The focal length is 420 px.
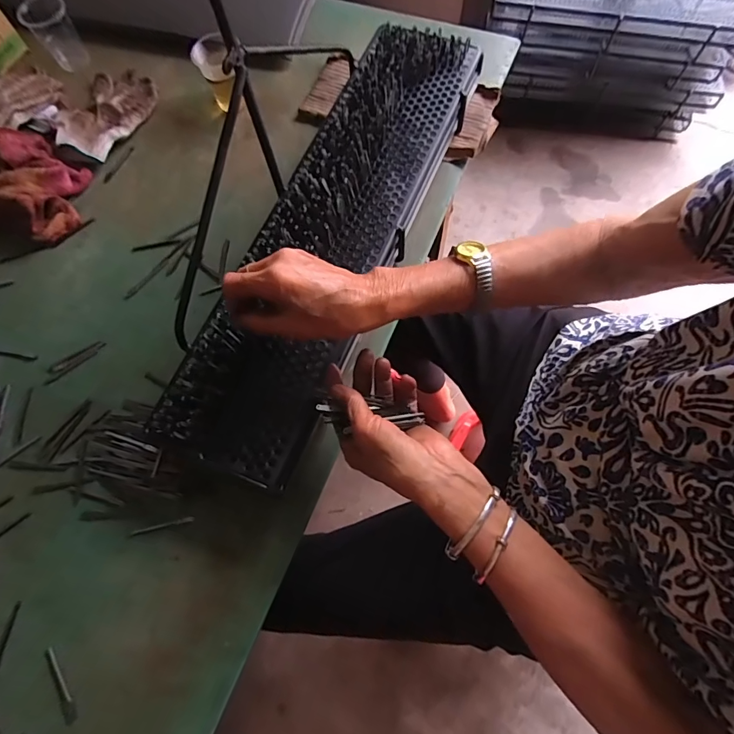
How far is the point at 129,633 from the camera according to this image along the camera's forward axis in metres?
0.40

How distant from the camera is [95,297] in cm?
53.6

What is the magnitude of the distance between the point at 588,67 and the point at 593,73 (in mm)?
31

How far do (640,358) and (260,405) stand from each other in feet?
1.09

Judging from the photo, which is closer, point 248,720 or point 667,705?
point 667,705

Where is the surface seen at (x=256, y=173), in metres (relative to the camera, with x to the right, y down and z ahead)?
(-0.152, -0.265, 0.586)

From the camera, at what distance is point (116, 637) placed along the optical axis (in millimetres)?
399

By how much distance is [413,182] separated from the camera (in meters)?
0.50

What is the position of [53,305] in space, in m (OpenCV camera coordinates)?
(-0.395, -0.077, 0.534)

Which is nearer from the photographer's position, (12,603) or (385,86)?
(12,603)

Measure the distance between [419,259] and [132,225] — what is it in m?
0.39

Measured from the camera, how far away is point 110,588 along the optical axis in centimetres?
41.4

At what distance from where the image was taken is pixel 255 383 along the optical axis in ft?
1.36

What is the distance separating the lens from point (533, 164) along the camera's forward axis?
1.36 meters

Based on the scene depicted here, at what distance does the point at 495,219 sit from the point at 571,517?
3.707 ft

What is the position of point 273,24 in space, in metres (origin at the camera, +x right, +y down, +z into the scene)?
(-0.157, -0.575, 0.723)

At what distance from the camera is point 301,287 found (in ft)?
1.07

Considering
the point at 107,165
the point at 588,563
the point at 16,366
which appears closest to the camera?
the point at 588,563

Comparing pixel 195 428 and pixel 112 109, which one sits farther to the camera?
pixel 112 109

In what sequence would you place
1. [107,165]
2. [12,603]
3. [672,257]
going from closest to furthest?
[672,257]
[12,603]
[107,165]

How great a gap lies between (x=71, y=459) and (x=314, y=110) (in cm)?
55.8

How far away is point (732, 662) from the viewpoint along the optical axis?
23.2 cm

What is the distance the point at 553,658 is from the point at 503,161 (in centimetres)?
141.6
